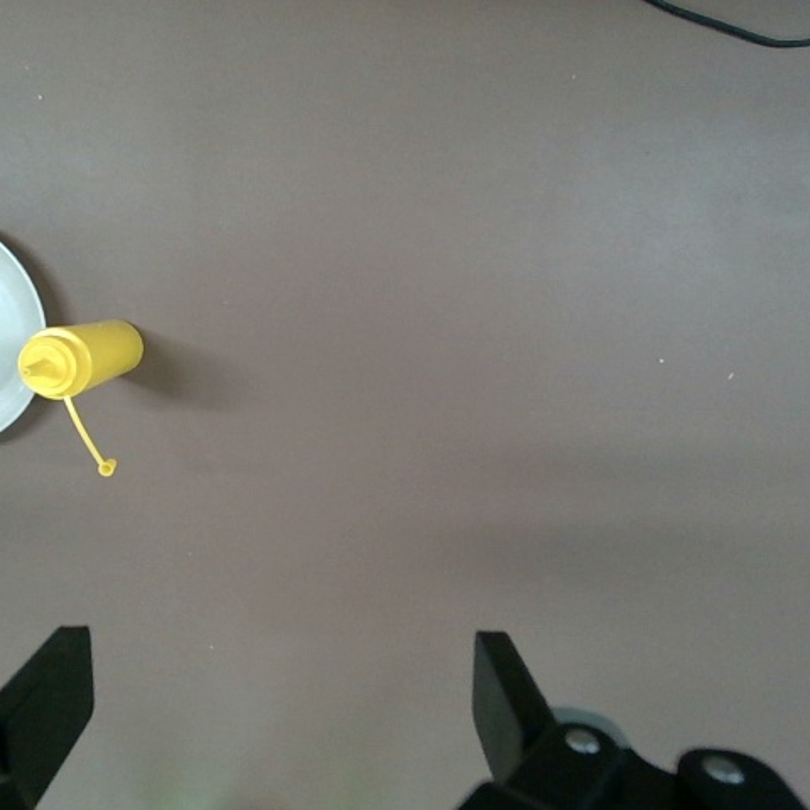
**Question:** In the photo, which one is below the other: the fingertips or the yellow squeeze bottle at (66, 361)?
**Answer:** the fingertips

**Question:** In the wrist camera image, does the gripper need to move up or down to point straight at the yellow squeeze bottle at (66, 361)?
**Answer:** up

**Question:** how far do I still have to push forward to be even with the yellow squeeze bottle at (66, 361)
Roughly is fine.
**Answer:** 26 cm

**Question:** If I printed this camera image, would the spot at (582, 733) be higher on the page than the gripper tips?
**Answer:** no

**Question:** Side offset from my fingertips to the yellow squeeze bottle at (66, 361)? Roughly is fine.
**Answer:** left by 16 cm

